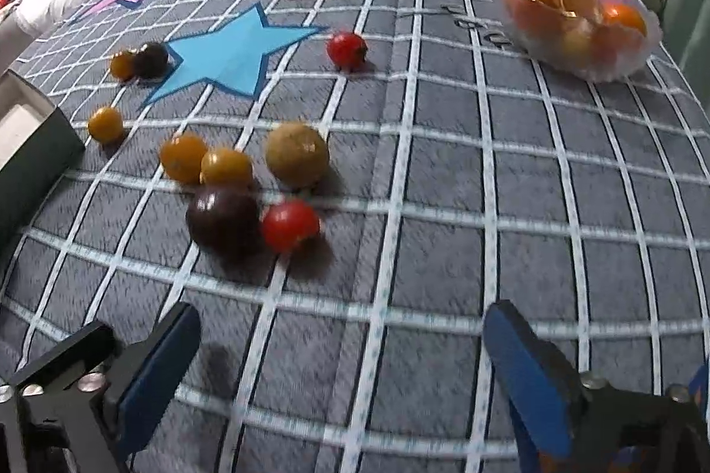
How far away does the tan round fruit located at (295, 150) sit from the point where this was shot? 13.5 cm
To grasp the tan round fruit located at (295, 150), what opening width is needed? 2.7 cm
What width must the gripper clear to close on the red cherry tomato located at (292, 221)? 2.0 cm
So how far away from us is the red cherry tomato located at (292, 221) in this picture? 12.4 cm
